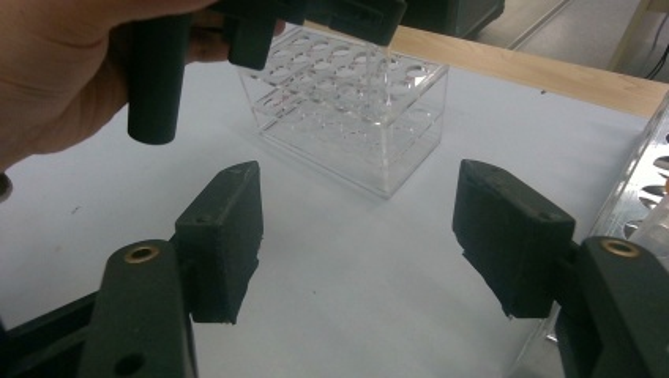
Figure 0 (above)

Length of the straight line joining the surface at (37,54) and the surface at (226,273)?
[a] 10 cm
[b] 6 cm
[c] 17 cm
[a]
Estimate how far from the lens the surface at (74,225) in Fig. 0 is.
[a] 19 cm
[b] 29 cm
[b]
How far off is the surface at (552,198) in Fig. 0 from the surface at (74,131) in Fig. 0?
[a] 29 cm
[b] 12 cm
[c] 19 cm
[a]
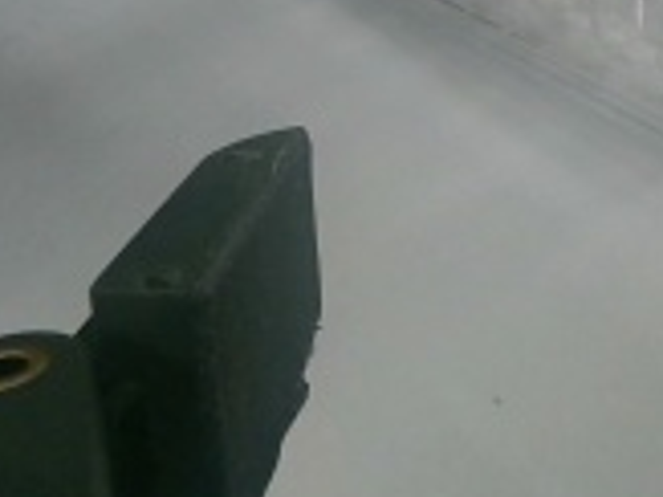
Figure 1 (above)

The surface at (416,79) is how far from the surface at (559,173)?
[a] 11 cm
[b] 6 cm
[b]
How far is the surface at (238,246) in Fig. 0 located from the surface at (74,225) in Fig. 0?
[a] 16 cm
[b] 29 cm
[b]
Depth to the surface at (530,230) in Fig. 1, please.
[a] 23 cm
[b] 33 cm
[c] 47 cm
[a]
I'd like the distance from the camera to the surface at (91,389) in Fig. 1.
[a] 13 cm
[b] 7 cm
[b]
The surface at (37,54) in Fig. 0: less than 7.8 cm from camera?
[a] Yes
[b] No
[b]
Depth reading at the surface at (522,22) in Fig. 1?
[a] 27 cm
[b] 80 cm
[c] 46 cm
[a]
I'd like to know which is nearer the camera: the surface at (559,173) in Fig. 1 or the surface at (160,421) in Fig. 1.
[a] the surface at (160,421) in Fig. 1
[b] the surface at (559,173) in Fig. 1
[a]
